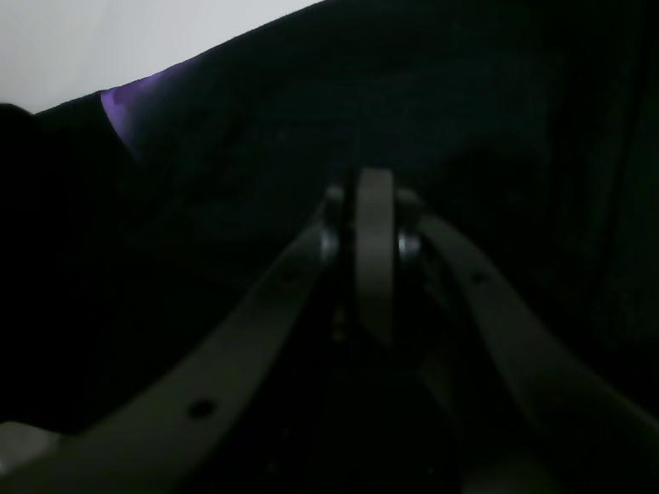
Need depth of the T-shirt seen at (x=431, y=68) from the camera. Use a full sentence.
The range from the camera to the T-shirt seen at (x=431, y=68) is 16.7 cm.

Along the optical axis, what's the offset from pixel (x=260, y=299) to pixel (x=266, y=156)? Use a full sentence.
Depth-wise, pixel (x=266, y=156) exceeds pixel (x=260, y=299) by 11.5 cm.

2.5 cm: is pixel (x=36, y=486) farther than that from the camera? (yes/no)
Yes

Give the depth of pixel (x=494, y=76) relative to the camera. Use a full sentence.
The range from the camera to pixel (x=494, y=76) is 15.4 cm.

